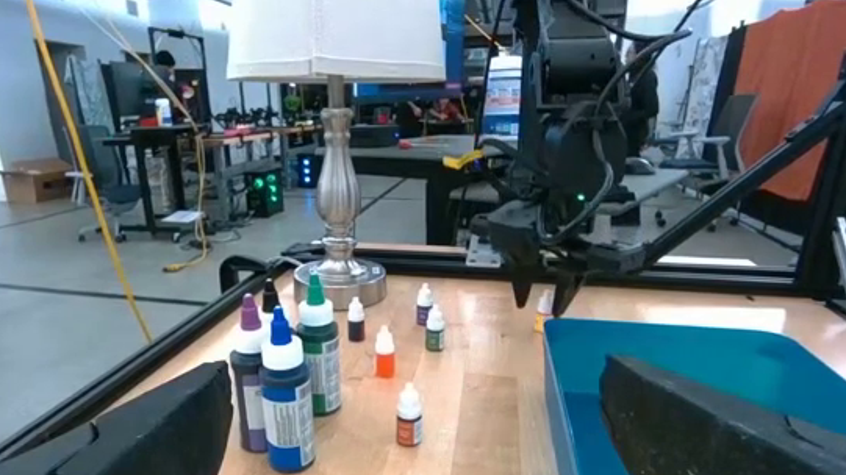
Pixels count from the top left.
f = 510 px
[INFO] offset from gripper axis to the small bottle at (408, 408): 2.2 cm right; 16.6 cm down
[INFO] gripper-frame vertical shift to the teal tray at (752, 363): 13.8 cm down
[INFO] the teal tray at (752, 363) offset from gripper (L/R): 29.1 cm right
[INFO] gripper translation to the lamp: 6.6 cm left; 10.7 cm up; 42.2 cm forward
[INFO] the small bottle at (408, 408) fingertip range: 28.5 cm
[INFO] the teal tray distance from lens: 39.0 cm
